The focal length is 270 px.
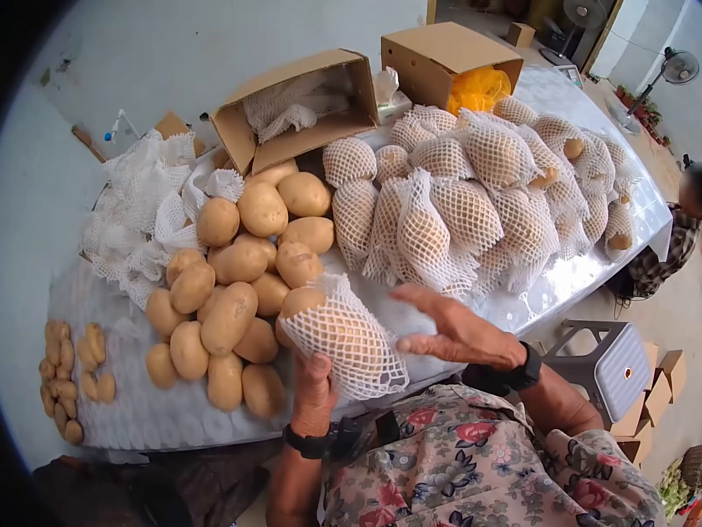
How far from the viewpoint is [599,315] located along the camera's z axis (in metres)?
0.940

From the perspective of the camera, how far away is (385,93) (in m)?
0.529

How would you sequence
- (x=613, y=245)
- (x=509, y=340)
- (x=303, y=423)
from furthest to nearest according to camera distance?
(x=613, y=245) → (x=303, y=423) → (x=509, y=340)

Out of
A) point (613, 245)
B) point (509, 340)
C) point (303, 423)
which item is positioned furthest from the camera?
point (613, 245)

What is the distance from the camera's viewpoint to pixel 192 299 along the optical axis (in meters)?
0.362

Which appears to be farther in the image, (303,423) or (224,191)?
(224,191)

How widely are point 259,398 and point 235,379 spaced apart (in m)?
0.061

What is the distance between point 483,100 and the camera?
474 mm

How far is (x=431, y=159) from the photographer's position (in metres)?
0.380

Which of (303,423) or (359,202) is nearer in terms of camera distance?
(303,423)

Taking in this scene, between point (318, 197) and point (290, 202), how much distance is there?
0.166ft

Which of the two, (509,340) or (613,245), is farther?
(613,245)

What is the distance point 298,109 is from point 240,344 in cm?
44.8

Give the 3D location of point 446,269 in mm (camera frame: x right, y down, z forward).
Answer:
(131, 8, 357)

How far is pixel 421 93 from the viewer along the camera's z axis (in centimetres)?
53.2

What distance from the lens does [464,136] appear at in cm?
36.4

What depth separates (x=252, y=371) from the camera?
15.31 inches

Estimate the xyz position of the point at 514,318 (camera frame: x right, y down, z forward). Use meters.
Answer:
(0.275, 0.094, 0.390)

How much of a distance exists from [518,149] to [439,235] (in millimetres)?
178

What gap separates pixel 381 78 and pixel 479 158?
0.351m

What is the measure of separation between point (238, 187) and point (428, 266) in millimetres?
334

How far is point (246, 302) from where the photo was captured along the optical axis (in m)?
0.374

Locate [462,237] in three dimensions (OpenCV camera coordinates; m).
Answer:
(0.155, -0.038, 0.354)
